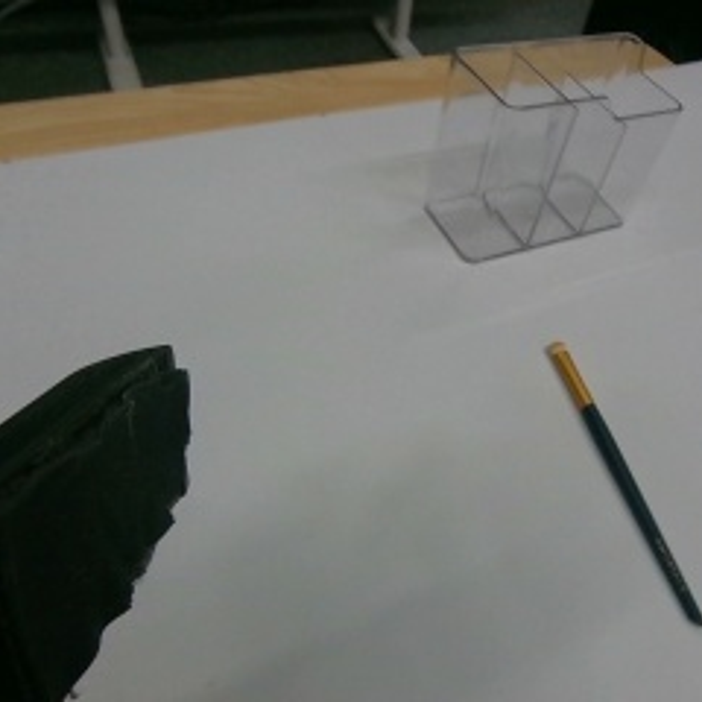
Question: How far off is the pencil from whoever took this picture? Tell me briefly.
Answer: Roughly 298 millimetres.

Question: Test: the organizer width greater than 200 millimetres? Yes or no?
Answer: no

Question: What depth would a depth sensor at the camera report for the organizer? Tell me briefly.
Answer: 329 millimetres or so.

